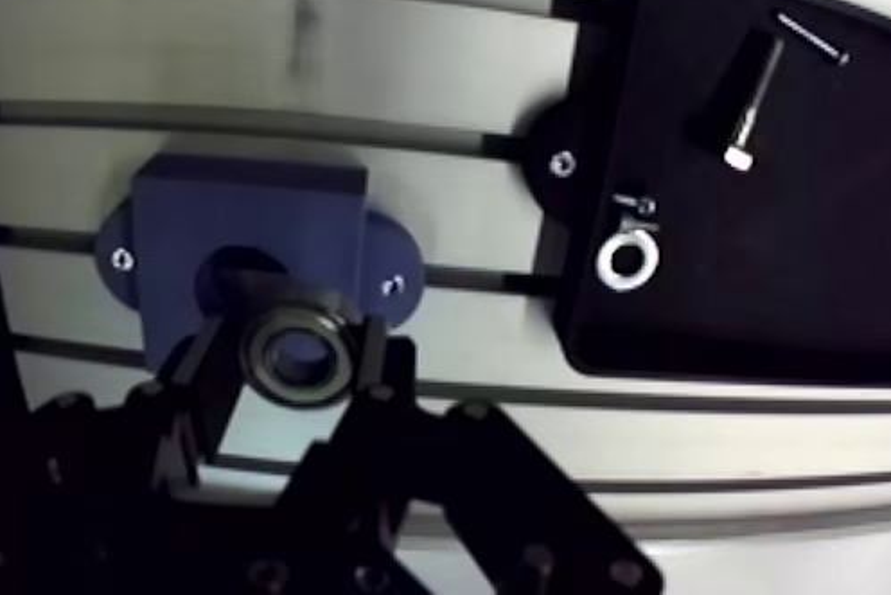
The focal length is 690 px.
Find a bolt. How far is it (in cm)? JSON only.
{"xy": [561, 166], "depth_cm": 21.9}
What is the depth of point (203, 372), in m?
0.148
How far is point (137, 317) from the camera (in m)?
0.252
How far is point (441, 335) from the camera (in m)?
0.259
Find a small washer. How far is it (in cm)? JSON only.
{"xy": [627, 239], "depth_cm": 23.3}
